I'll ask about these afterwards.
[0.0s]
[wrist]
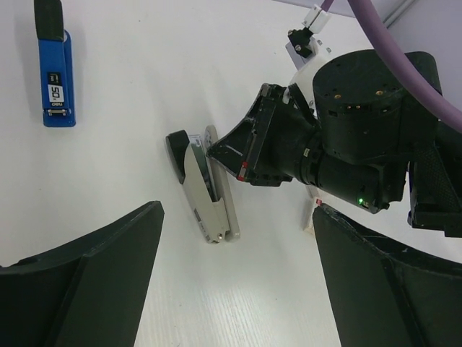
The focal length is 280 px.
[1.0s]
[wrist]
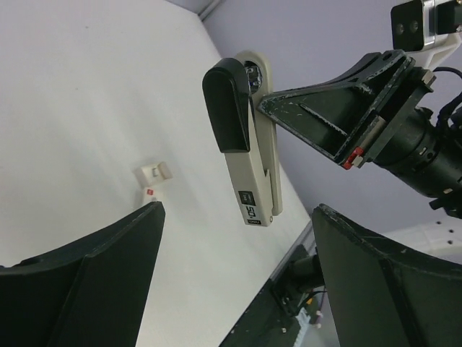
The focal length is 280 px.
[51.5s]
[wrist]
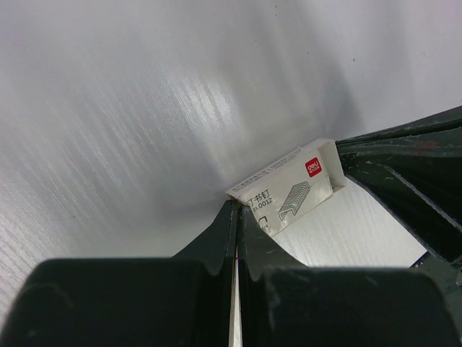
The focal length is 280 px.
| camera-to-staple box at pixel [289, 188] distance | 14.2 centimetres. |
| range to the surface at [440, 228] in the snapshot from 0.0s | 18.9 centimetres. |
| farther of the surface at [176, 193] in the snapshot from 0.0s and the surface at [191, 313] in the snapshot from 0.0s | The surface at [176, 193] in the snapshot from 0.0s. |
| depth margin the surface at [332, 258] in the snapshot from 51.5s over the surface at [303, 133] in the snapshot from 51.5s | 2.9 centimetres. |
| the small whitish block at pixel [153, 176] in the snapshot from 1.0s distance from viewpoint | 43.5 centimetres. |
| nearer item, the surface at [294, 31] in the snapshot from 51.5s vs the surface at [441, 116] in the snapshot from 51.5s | The surface at [441, 116] in the snapshot from 51.5s. |
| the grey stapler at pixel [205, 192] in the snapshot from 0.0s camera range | 33.6 centimetres. |
